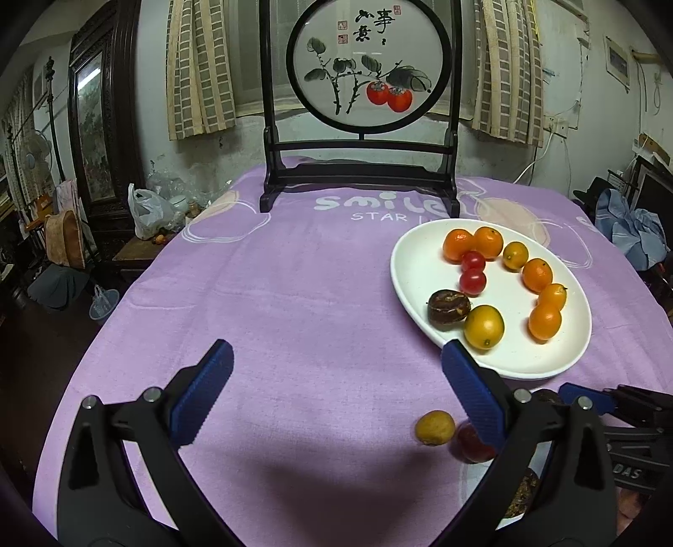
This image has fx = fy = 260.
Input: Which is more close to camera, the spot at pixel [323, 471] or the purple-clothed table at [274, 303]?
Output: The spot at pixel [323, 471]
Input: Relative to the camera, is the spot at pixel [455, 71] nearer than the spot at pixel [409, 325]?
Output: No
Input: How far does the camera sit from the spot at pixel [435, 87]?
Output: Approximately 31.3 centimetres
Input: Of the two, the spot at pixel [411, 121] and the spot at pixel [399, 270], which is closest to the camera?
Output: The spot at pixel [399, 270]
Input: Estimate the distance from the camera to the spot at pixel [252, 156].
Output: Approximately 106.0 centimetres
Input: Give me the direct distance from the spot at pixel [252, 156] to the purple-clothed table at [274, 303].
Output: Approximately 101.8 centimetres
